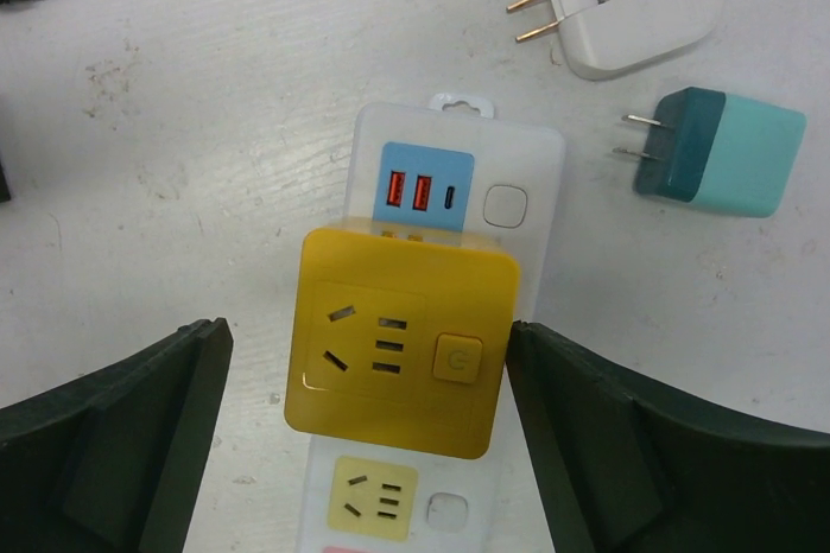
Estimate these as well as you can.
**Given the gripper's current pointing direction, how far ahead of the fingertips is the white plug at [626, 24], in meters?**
Estimated 0.111 meters.

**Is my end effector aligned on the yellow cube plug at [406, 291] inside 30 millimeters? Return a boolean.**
True

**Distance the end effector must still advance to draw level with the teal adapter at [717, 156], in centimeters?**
6.8 centimeters along the approach axis.

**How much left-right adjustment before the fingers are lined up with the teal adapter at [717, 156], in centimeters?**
Looks like 12.8 centimeters to the right.

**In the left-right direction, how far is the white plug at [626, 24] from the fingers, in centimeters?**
About 9.7 centimeters to the right, I think.

